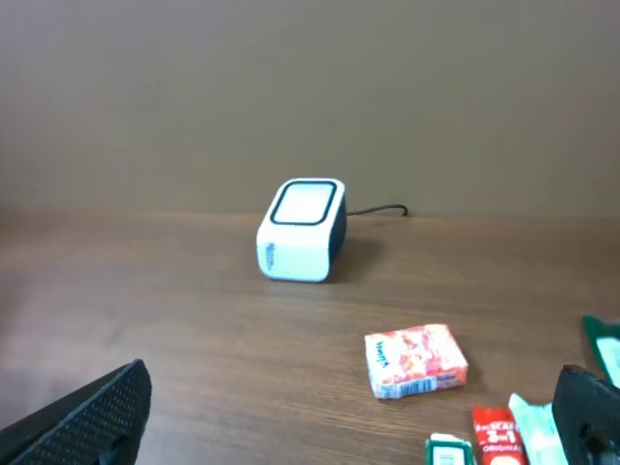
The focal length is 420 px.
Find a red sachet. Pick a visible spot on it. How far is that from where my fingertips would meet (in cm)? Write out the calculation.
Where the fingertips would meet: pixel (351, 385), depth: about 9.5 cm
Red sachet: pixel (499, 438), depth: about 28.0 cm
Forward = object depth - fingertip depth = 28.0 - 9.5 = 18.5 cm
Right of the fingertips: about 9.9 cm
Down from the fingertips: about 10.5 cm
Distance = sqrt(forward^2 + right^2 + down^2) = sqrt(18.5^2 + 9.9^2 + 10.5^2) = 23.5 cm
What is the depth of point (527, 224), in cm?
58.3
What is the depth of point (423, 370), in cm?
32.1
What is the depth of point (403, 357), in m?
0.33
